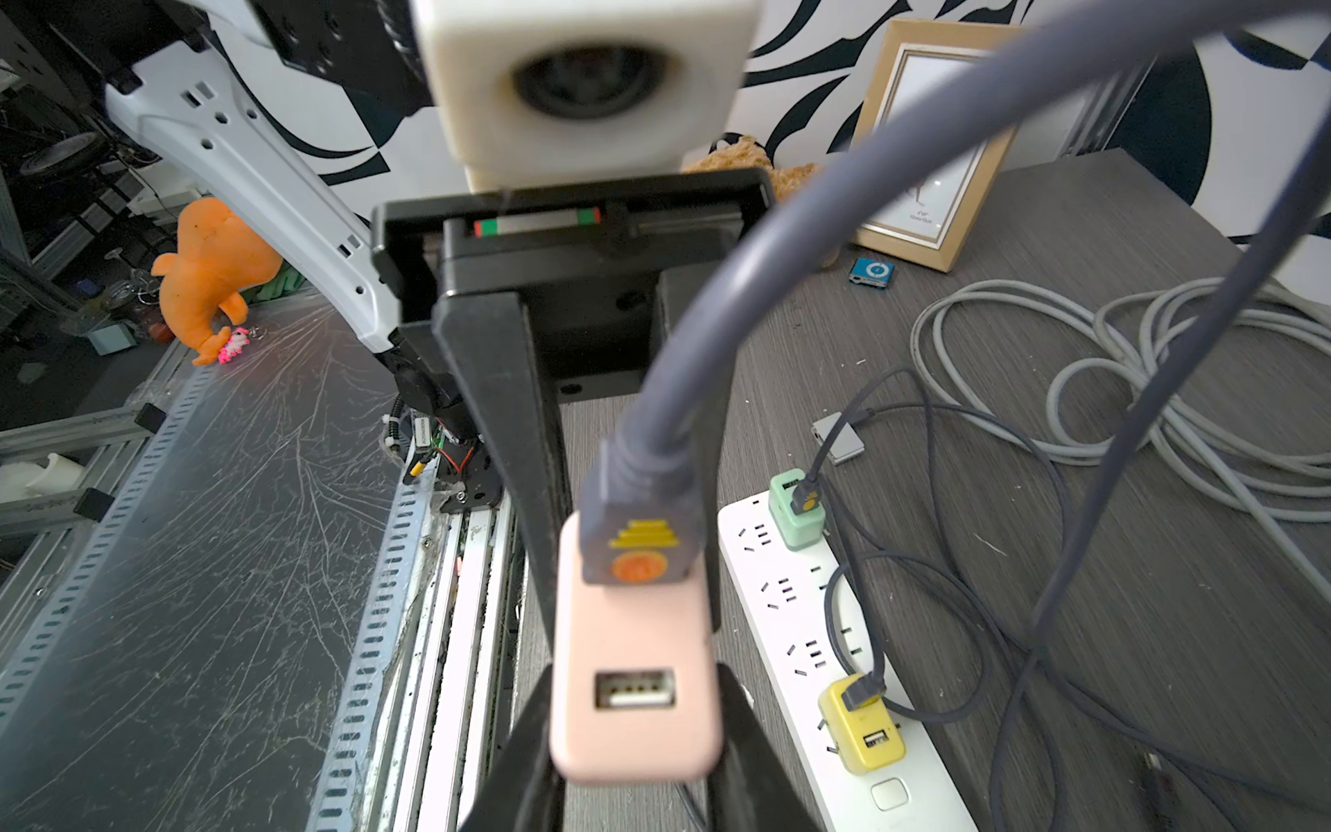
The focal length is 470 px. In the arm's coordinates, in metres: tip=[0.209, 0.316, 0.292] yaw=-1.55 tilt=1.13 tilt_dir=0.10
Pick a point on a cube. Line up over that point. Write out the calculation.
Cube: pixel (633, 687)
Where the gripper would land: (644, 686)
Offset right in the image ≈ 0.003 m
Offset up in the image ≈ -0.005 m
Image right, in the arm's axes = (cos(yaw), sin(yaw)) = (cos(-1.55), sin(-1.55)) = (0.021, -1.000)
Image up, in the arm's axes = (-sin(yaw), cos(yaw)) = (1.000, 0.021)
Move = offset right × image right + offset up × image up = 0.003 × (0.021, -1.000) + (-0.005) × (1.000, 0.021) = (-0.005, -0.003) m
Target = tip + move = (0.209, 0.316) + (-0.005, -0.003) = (0.204, 0.313) m
Distance to move = √((-0.005)² + (-0.003)²) = 0.006 m
Lined up before moving (within 0.02 m)? 0.006 < 0.02, so yes
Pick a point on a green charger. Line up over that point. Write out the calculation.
Green charger: pixel (789, 521)
Where the gripper would land: (644, 686)
Offset right in the image ≈ 0.068 m
Offset up in the image ≈ 0.129 m
Image right, in the arm's axes = (cos(yaw), sin(yaw)) = (cos(-1.55), sin(-1.55)) = (0.021, -1.000)
Image up, in the arm's axes = (-sin(yaw), cos(yaw)) = (1.000, 0.021)
Move = offset right × image right + offset up × image up = 0.068 × (0.021, -1.000) + 0.129 × (1.000, 0.021) = (0.130, -0.065) m
Target = tip + move = (0.209, 0.316) + (0.130, -0.065) = (0.339, 0.251) m
Distance to move = √(0.130² + (-0.065)²) = 0.145 m
Lined up before moving (within 0.02 m)? 0.145 ≥ 0.02, so no
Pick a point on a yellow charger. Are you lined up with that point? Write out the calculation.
Yellow charger: pixel (862, 727)
Where the gripper would land: (644, 686)
Offset right in the image ≈ 0.085 m
Offset up in the image ≈ 0.014 m (as if seen from straight overhead; perspective puts the point's pixel below the landing spot)
Image right, in the arm's axes = (cos(yaw), sin(yaw)) = (cos(-1.55), sin(-1.55)) = (0.021, -1.000)
Image up, in the arm's axes = (-sin(yaw), cos(yaw)) = (1.000, 0.021)
Move = offset right × image right + offset up × image up = 0.085 × (0.021, -1.000) + 0.014 × (1.000, 0.021) = (0.016, -0.085) m
Target = tip + move = (0.209, 0.316) + (0.016, -0.085) = (0.225, 0.231) m
Distance to move = √(0.016² + (-0.085)²) = 0.086 m
Lined up (within 0.02 m)? 0.086 ≥ 0.02, so no
